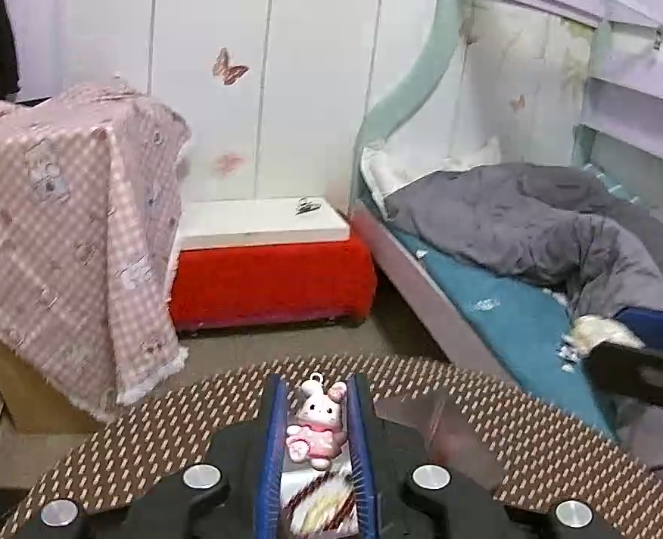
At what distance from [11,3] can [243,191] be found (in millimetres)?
1100

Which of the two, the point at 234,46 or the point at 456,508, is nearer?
the point at 456,508

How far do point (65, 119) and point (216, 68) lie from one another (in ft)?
2.341

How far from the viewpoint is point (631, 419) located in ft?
2.246

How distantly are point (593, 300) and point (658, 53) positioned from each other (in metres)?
1.381

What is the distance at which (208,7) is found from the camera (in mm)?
1353

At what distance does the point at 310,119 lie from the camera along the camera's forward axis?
1.653 metres

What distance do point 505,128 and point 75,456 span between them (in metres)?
1.994

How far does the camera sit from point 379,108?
1688 mm

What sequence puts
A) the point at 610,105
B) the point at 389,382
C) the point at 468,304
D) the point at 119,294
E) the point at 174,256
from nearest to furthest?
the point at 389,382
the point at 119,294
the point at 468,304
the point at 174,256
the point at 610,105

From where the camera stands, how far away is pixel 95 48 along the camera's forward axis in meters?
1.290

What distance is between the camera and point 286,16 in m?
1.444

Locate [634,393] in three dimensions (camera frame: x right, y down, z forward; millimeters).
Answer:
(105, 42, 132)

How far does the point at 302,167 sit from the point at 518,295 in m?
0.941

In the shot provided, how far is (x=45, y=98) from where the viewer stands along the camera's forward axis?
1.242 meters

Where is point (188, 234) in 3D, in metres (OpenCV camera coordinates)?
(-0.450, -0.112, 1.423)

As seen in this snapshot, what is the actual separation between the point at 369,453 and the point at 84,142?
908 mm

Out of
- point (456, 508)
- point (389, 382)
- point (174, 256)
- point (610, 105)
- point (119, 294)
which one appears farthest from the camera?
point (610, 105)

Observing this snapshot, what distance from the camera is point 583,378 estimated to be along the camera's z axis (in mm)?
893

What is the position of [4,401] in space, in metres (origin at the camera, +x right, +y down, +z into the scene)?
(-0.905, 0.368, 1.030)

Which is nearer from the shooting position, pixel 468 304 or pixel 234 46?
pixel 468 304

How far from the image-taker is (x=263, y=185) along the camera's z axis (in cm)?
172.5
